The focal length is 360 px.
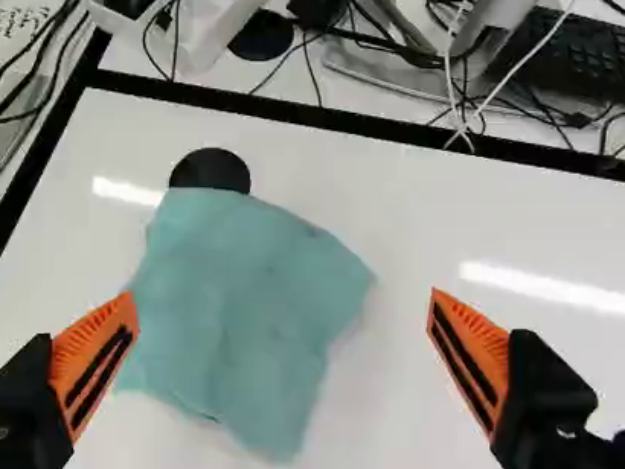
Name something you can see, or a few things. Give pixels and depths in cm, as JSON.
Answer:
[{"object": "black disc", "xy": [208, 168], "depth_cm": 38.6}]

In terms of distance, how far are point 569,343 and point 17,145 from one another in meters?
0.64

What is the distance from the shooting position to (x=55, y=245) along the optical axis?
0.34 m

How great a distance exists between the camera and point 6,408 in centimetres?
9.8

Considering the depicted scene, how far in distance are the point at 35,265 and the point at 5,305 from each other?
44 mm

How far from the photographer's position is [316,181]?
0.40m

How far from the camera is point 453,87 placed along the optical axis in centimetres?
43.6

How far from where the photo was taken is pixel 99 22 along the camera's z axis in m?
0.41

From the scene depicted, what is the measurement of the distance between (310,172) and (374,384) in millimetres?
218

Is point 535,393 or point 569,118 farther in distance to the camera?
point 569,118

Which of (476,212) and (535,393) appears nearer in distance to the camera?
(535,393)

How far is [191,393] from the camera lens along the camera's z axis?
0.981ft

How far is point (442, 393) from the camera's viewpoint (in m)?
0.34

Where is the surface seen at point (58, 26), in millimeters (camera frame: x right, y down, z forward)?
(-360, -297, 470)

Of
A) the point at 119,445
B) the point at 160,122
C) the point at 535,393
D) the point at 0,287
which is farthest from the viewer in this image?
the point at 160,122

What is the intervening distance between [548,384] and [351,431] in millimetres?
243

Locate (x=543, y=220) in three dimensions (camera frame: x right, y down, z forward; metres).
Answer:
(0.242, -0.017, 0.408)

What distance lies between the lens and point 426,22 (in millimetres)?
469
